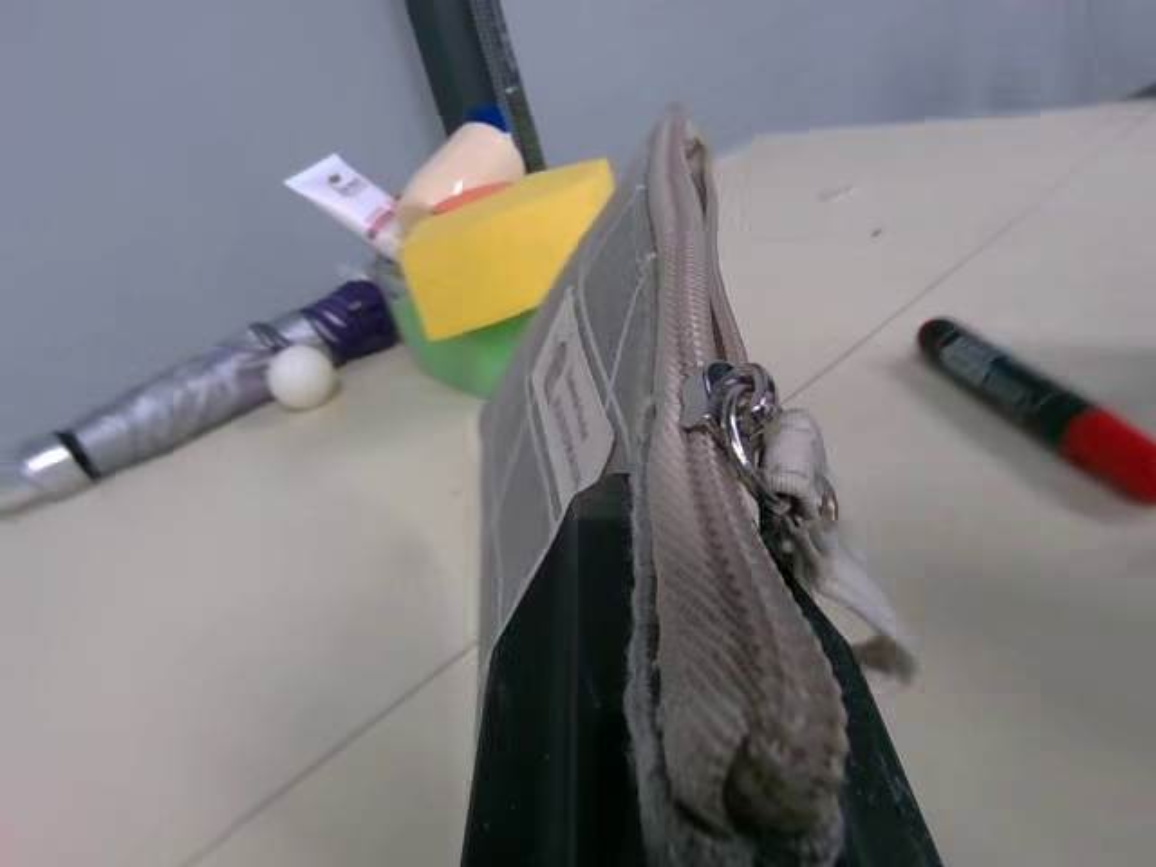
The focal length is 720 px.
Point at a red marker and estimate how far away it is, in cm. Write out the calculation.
Pixel: (1035, 396)
Edge pixels: (1026, 433), (1057, 383)
Size in the image = sqrt((1057 - 1026)^2 + (433 - 383)^2) = 59 px
Real size ≈ 2.0 cm
Distance from the camera = focal length * real size / size in the image = 720 * 2.0 / 59 = 24.4 cm
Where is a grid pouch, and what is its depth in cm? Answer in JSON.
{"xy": [596, 344], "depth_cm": 13.1}
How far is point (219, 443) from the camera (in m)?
0.457
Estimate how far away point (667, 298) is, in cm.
10.0
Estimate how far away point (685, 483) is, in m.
0.070
